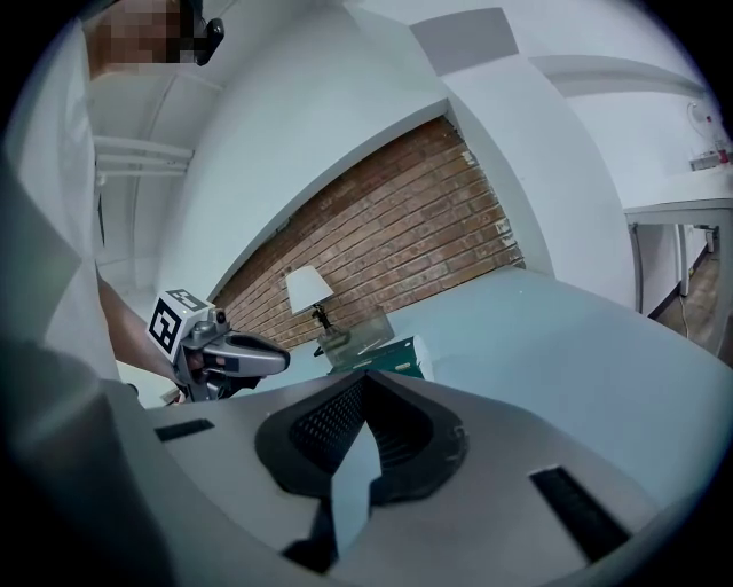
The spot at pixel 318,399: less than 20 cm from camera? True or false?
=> True.
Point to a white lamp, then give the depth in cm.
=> 306,288, 73.1 cm
